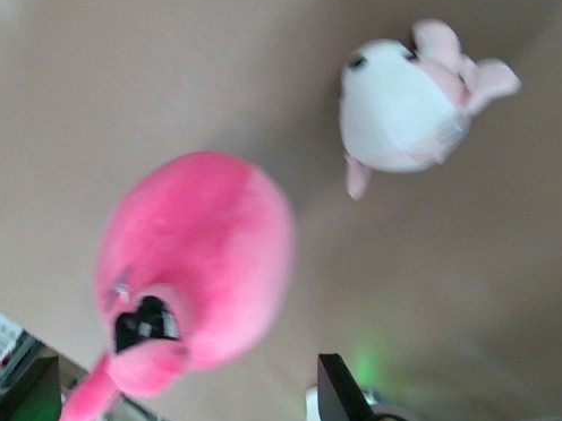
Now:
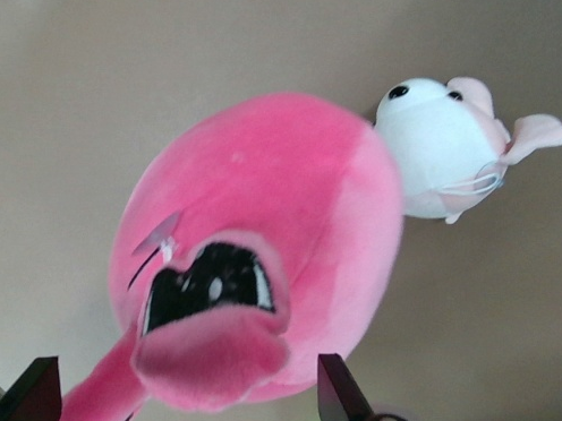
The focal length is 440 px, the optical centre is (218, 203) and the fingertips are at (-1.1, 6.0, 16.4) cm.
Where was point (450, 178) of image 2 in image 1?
[414, 137]
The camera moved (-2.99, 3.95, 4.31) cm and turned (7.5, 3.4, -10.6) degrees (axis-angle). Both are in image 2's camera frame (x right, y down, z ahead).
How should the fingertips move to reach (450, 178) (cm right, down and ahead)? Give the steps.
Match in image 1: (414, 137)
Lens distortion: small
Corrected for the turn = (414, 137) rotated by (-7.5, -3.4, 10.6) degrees = (386, 229)
Shift in x = 386 - 450 = -64 px
Pixels from centre = 386 - 218 = 168 px
Depth = (focal length · move right - pixels from centre · move ahead) / shift = (440 · (-2.99) - 168 · 4.31) / (-64) = (-1315.6 - 724.08) / (-64) = -2039.68 / (-64) = 31.9 cm
Right of the camera ≈ 17.0 cm
Down from the camera ≈ -1.8 cm
Offset = (right, down, depth) - fingertips = (17.0, -1.8, 31.9) - (-1.1, 6.0, 16.4) = (18.1, -7.8, 15.5) cm
Between the fingers? no
